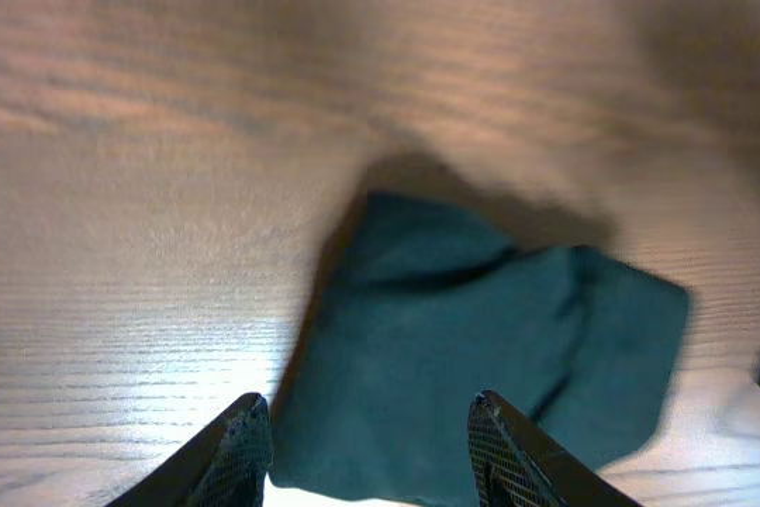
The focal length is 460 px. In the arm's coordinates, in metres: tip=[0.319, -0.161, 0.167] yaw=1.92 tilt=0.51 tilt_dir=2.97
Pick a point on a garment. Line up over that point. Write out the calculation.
Garment: at (459, 316)
Going straight down, the gripper lands at: (287, 306)
Gap right in the picture ≈ 0.078 m
Gap up in the picture ≈ 0.001 m
Picture right, in the arm's axes = (cos(yaw), sin(yaw)) = (cos(1.92), sin(1.92)) = (-0.342, 0.940)
Picture up, in the arm's axes = (-sin(yaw), cos(yaw)) = (-0.940, -0.342)
Move = gap right * picture right + gap up * picture up = 0.078 * (-0.342, 0.940) + 0.001 * (-0.940, -0.342) = (-0.028, 0.073) m
Target = tip + move = (0.319, -0.161) + (-0.028, 0.073) = (0.291, -0.088) m
Distance to move = sqrt((-0.028)^2 + 0.073^2) = 0.078 m
Lined up before the move (within 0.02 m)? 0.078 >= 0.02, so no
